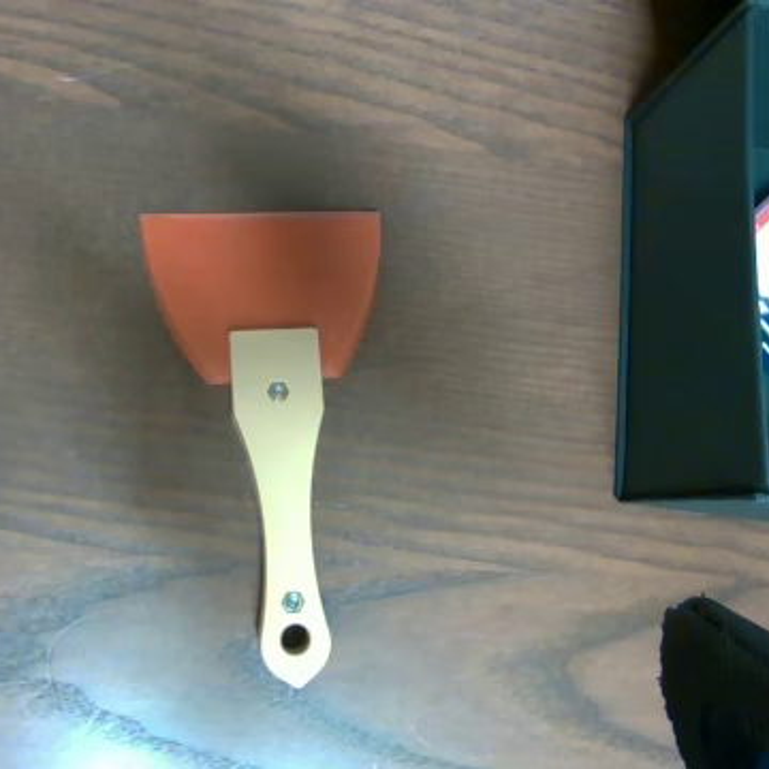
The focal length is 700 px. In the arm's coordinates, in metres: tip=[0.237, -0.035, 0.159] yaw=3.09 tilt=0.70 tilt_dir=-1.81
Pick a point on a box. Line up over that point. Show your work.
Box: pixel (691, 321)
Going straight down, the gripper lands at: (251, 577)
Offset right in the image ≈ 0.155 m
Offset up in the image ≈ 0.095 m
Image right, in the arm's axes = (cos(yaw), sin(yaw)) = (cos(3.09), sin(3.09)) = (-0.999, 0.052)
Image up, in the arm's axes = (-sin(yaw), cos(yaw)) = (-0.052, -0.999)
Move = offset right × image right + offset up × image up = 0.155 × (-0.999, 0.052) + 0.095 × (-0.052, -0.999) = (-0.160, -0.087) m
Goal = tip + move = (0.237, -0.035) + (-0.160, -0.087) = (0.077, -0.122) m
Distance to move = √((-0.160)² + (-0.087)²) = 0.182 m
Lined up to begin with (within 0.02 m)? 0.182 ≥ 0.02, so no
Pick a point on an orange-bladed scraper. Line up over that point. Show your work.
Orange-bladed scraper: pixel (278, 406)
Going straight down, the gripper lands at: (251, 577)
Offset right in the image ≈ 0.007 m
Offset up in the image ≈ 0.062 m
Image right, in the arm's axes = (cos(yaw), sin(yaw)) = (cos(3.09), sin(3.09)) = (-0.999, 0.052)
Image up, in the arm's axes = (-sin(yaw), cos(yaw)) = (-0.052, -0.999)
Move = offset right × image right + offset up × image up = 0.007 × (-0.999, 0.052) + 0.062 × (-0.052, -0.999) = (-0.010, -0.062) m
Goal = tip + move = (0.237, -0.035) + (-0.010, -0.062) = (0.227, -0.097) m
Distance to move = √((-0.010)² + (-0.062)²) = 0.063 m
Lined up to begin with (within 0.02 m)? 0.063 ≥ 0.02, so no
